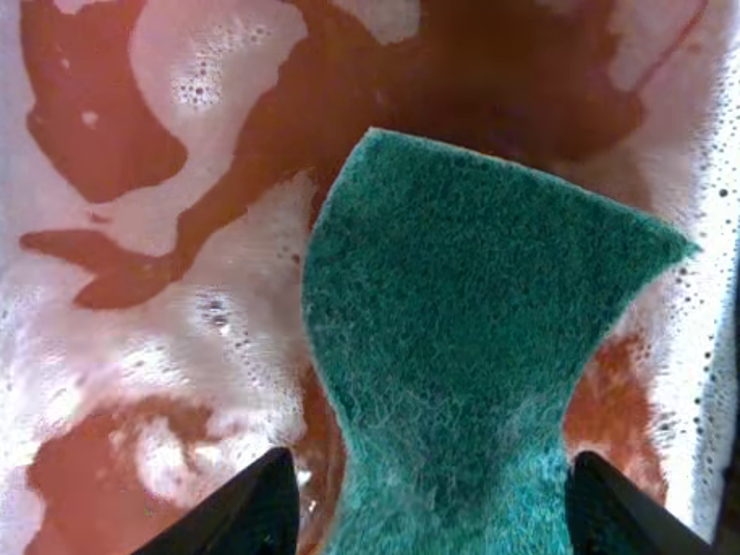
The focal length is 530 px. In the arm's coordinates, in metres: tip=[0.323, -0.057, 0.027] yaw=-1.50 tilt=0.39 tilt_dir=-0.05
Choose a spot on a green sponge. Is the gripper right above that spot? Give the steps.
Green sponge: pixel (462, 324)
Where the gripper would land: (428, 476)
Error right in the image: about 0.006 m
Error up in the image: about 0.028 m
Image right, in the arm's axes = (cos(yaw), sin(yaw)) = (cos(-1.50), sin(-1.50)) = (0.071, -0.997)
Image up, in the arm's axes = (-sin(yaw), cos(yaw)) = (0.997, 0.071)
Move = error right * image right + error up * image up = 0.006 * (0.071, -0.997) + 0.028 * (0.997, 0.071) = (0.028, -0.004) m
New position = tip + move = (0.323, -0.057) + (0.028, -0.004) = (0.351, -0.061) m
Length of the move = sqrt(0.028^2 + (-0.004)^2) = 0.028 m
Lined up (within 0.02 m)? 0.028 >= 0.02, so no
